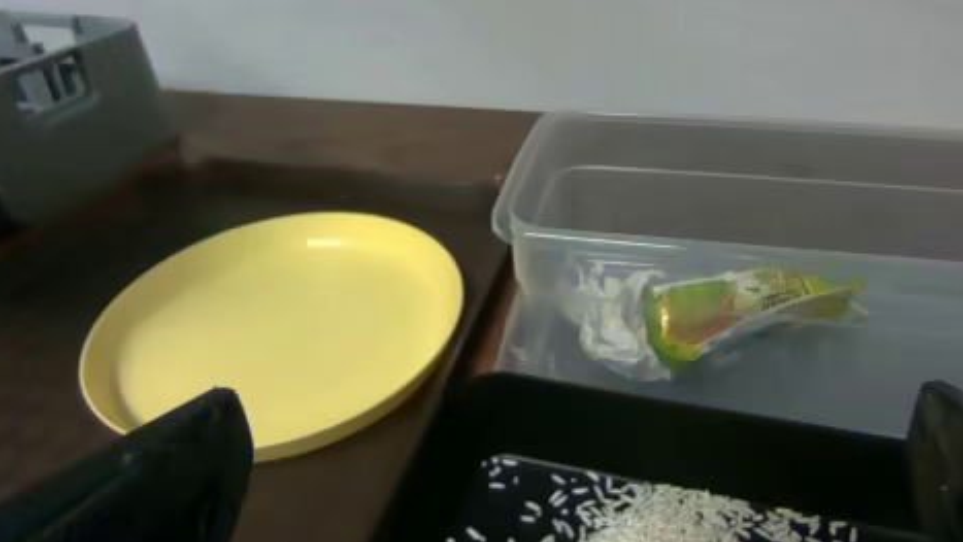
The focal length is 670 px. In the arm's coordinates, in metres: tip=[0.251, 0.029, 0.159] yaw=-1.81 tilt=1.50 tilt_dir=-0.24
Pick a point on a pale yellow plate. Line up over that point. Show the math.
Pale yellow plate: at (297, 314)
Where the gripper would land: below the image
Gap right in the image ≈ -0.152 m
Gap up in the image ≈ 0.224 m
Image right, in the arm's axes = (cos(yaw), sin(yaw)) = (cos(-1.81), sin(-1.81)) = (-0.237, -0.972)
Image up, in the arm's axes = (-sin(yaw), cos(yaw)) = (0.972, -0.237)
Move = gap right × image right + gap up × image up = -0.152 × (-0.237, -0.972) + 0.224 × (0.972, -0.237) = (0.254, 0.095) m
Target = tip + move = (0.251, 0.029) + (0.254, 0.095) = (0.505, 0.124) m
Length of the move = √(0.254² + 0.095²) = 0.271 m
Lined up before the move (within 0.02 m)? 0.271 ≥ 0.02, so no
